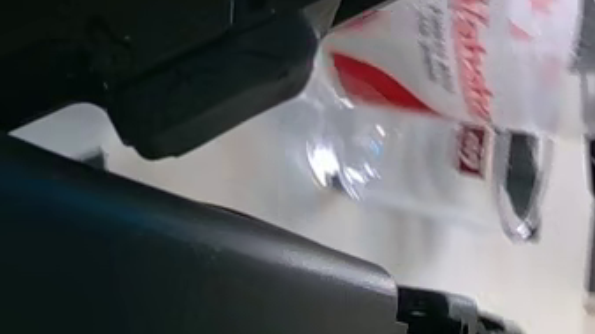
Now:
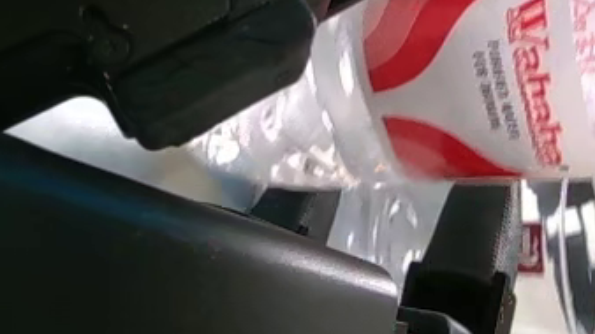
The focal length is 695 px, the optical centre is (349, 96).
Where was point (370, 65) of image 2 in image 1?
hidden
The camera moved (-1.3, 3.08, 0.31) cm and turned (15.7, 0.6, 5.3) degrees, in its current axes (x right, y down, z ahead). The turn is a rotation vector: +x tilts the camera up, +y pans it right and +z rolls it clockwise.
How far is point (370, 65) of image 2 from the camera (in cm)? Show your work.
Match in image 1: hidden, so can't triangulate
Depth by eye ≈ 15.7 cm
